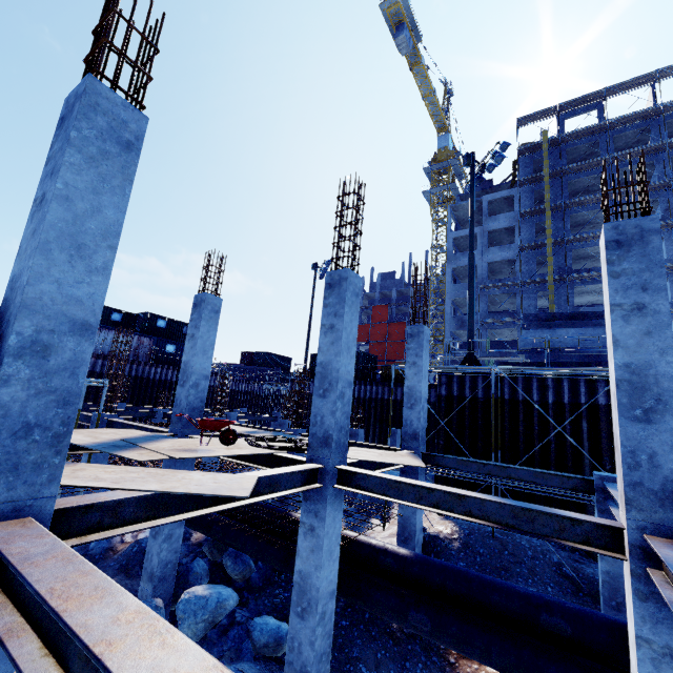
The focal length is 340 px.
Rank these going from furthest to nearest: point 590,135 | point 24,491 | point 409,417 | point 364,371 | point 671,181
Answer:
point 590,135 → point 671,181 → point 364,371 → point 409,417 → point 24,491

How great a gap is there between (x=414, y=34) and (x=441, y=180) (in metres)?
19.7

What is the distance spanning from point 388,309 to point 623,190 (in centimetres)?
4209

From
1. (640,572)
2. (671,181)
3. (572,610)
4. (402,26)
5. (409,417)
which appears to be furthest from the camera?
(402,26)

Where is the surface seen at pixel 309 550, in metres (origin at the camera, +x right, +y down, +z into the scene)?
(-0.51, 4.06, 6.38)

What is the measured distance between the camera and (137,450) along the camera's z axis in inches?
245

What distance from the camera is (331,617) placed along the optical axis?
639 cm

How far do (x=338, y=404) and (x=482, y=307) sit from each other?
1401 inches

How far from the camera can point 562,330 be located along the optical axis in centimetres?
1585

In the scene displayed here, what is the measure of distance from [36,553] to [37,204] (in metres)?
3.07

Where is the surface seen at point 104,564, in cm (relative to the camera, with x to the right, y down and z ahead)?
(-765, 751, 1110)

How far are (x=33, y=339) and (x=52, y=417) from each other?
71cm

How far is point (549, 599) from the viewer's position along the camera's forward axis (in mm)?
6324

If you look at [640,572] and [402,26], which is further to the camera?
[402,26]

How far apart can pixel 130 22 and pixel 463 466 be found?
11.5 m

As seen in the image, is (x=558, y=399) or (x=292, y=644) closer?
(x=292, y=644)

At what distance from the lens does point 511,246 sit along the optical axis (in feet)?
124

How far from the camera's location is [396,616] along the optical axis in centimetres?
715

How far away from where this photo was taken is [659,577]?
3.71m

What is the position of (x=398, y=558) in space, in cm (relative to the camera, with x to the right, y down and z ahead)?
(142, 514, 778)

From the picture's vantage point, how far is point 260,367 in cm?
4941

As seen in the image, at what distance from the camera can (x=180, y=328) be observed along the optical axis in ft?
117

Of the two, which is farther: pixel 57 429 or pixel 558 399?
pixel 558 399
